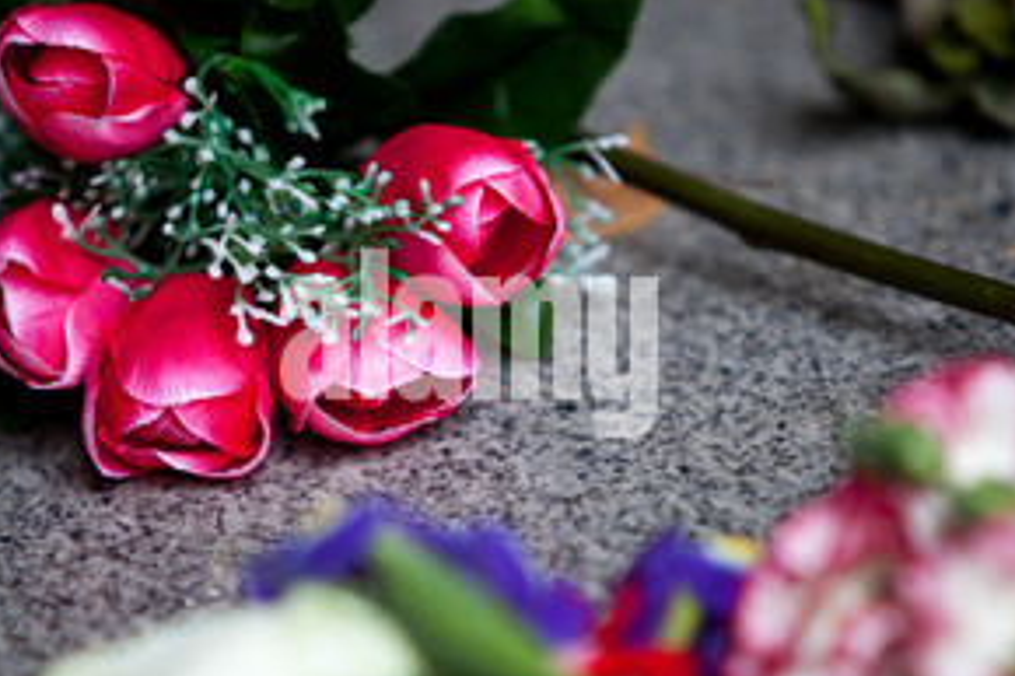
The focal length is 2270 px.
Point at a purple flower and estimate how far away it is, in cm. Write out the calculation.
Pixel: (453, 548)
Opposite edges: (257, 562), (582, 593)
Span in the image = √((582 - 257)² + (593 - 562)²) = 326 px
Actual span ≈ 6.1 cm
Depth = focal length × actual span / span in the image = 2270 × 6.1 / 326 = 42.5 cm
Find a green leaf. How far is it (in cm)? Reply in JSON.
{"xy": [526, 57], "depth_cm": 55.9}
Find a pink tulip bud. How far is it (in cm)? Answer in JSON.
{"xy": [85, 78], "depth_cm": 51.3}
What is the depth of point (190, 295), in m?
0.519
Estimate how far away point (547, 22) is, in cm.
55.4
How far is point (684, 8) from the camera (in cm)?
76.3
